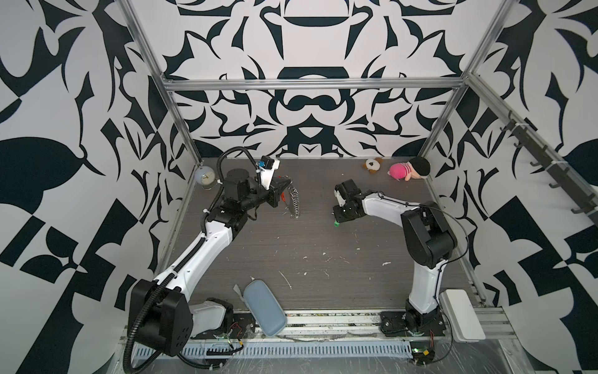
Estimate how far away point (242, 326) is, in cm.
74.5
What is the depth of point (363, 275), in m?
0.86
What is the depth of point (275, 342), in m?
0.73
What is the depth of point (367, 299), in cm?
80.9
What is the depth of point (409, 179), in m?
1.12
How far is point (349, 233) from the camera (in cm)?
97.2
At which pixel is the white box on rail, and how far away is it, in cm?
(465, 325), 70.6 cm
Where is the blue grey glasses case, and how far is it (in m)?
(260, 298), 0.781 m
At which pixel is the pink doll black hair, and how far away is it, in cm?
(418, 167), 112.0 cm
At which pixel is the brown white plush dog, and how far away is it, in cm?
(372, 165), 118.3 cm
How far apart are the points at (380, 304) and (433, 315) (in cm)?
17.8
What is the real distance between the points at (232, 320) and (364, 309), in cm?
42.9
